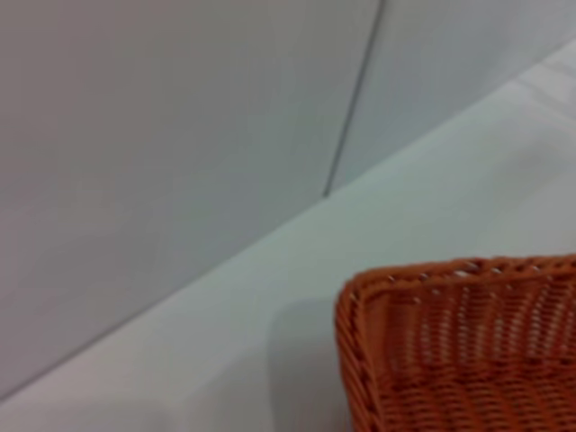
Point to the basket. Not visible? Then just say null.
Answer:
(431,350)
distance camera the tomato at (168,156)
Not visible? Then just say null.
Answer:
null
